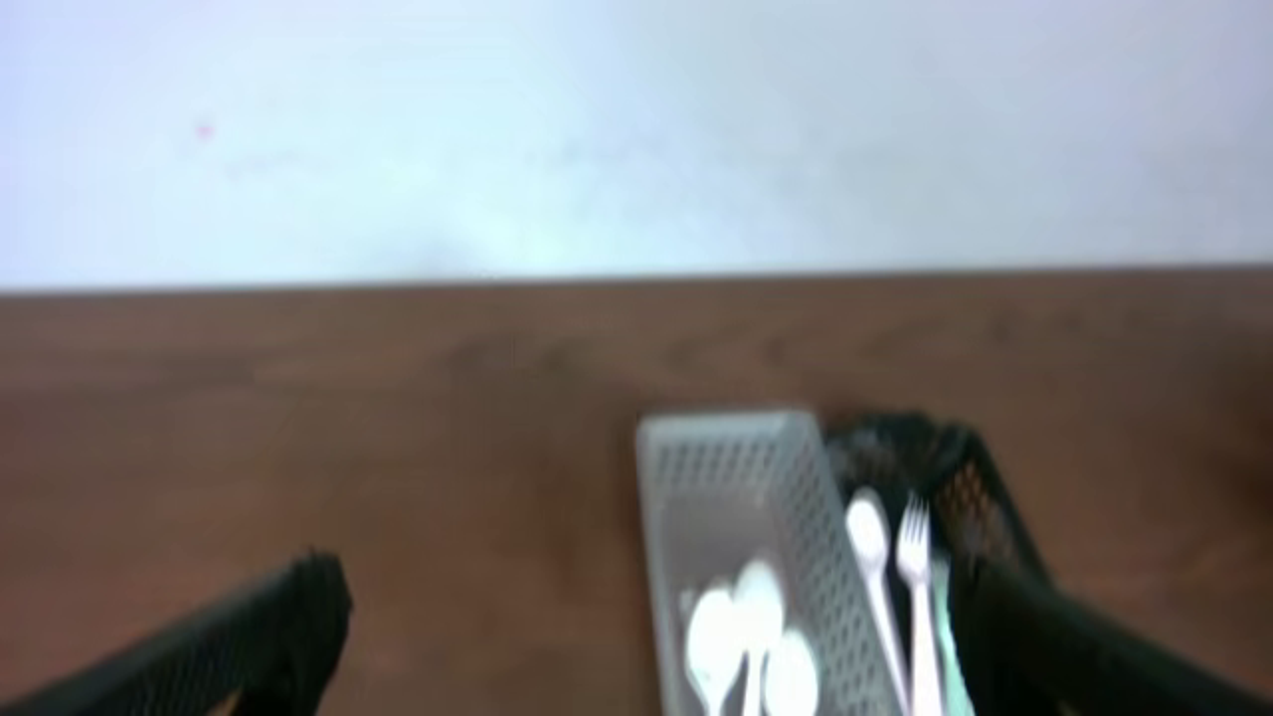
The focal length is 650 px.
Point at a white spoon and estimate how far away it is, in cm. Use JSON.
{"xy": [713, 645], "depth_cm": 43.7}
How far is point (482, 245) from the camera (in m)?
0.587
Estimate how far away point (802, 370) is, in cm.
59.1
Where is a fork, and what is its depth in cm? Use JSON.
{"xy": [911, 536], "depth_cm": 48.9}
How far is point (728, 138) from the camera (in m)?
0.526
